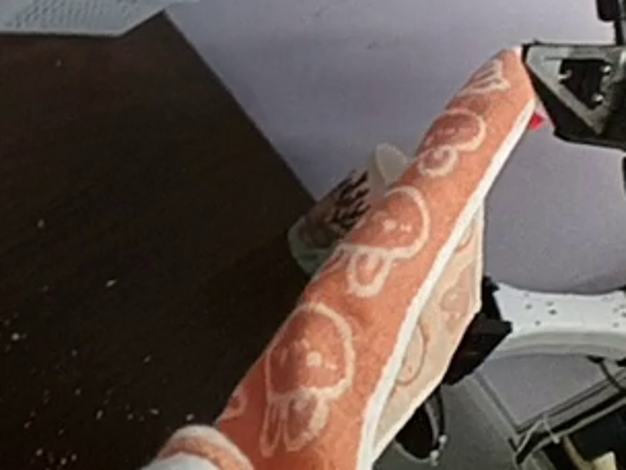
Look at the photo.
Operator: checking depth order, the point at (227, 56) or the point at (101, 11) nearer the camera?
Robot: the point at (101, 11)
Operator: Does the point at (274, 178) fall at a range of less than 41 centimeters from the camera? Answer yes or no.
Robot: no
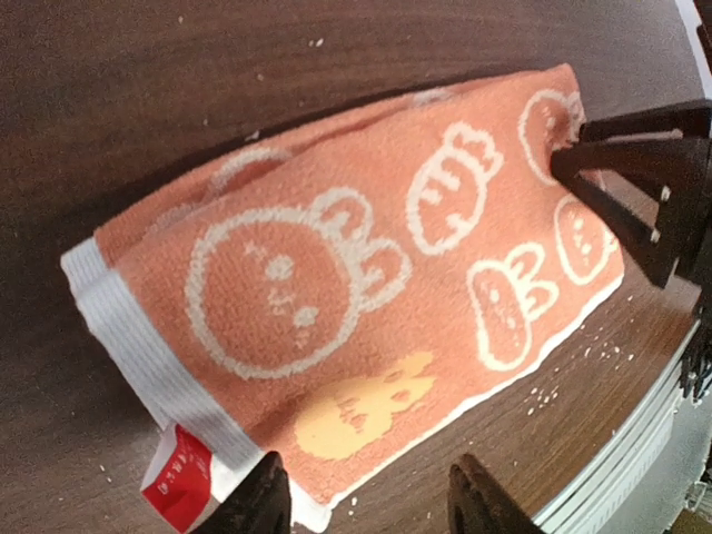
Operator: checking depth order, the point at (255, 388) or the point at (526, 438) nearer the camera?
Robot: the point at (255, 388)
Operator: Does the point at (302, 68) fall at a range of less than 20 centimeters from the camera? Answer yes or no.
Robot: yes
